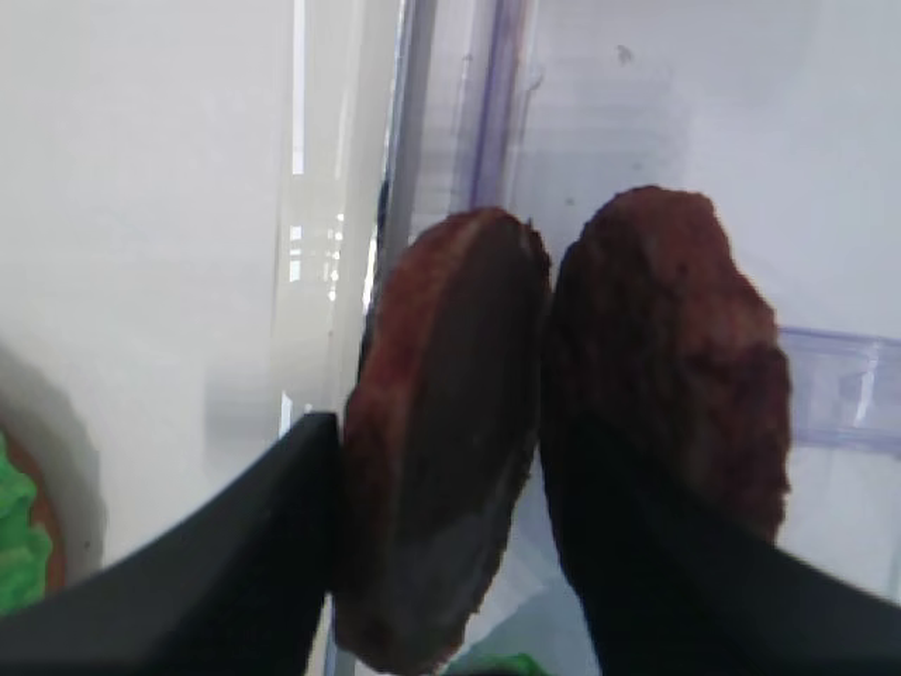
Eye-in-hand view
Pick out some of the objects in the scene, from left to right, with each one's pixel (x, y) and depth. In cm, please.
clear plastic container: [189, 189]; 17.1 cm
clear plastic container: [783, 114]; 19.0 cm

